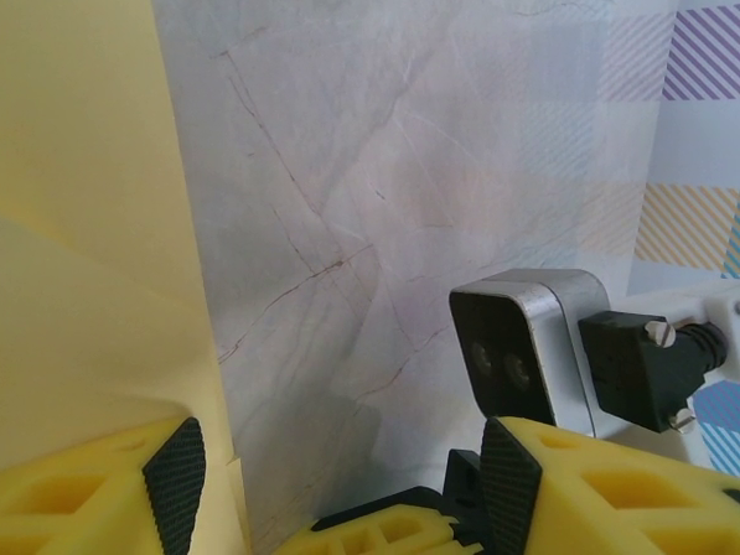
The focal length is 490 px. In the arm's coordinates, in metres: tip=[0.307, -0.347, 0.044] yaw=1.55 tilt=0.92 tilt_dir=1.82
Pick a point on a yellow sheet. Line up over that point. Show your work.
Yellow sheet: at (79, 341)
Where the gripper would land: (245, 398)
Error right in the picture: about -0.033 m
Error up in the picture: about 0.025 m
Picture right, in the arm's axes = (cos(yaw), sin(yaw)) = (cos(1.55), sin(1.55)) = (0.021, 1.000)
Picture up, in the arm's axes = (-sin(yaw), cos(yaw)) = (-1.000, 0.021)
Move = error right * picture right + error up * picture up = -0.033 * (0.021, 1.000) + 0.025 * (-1.000, 0.021) = (-0.026, -0.032) m
Goal = tip + move = (0.307, -0.347) + (-0.026, -0.032) = (0.281, -0.379) m
Length of the move = sqrt((-0.026)^2 + (-0.032)^2) = 0.041 m
Lined up to begin with (within 0.02 m)? 0.041 >= 0.02, so no
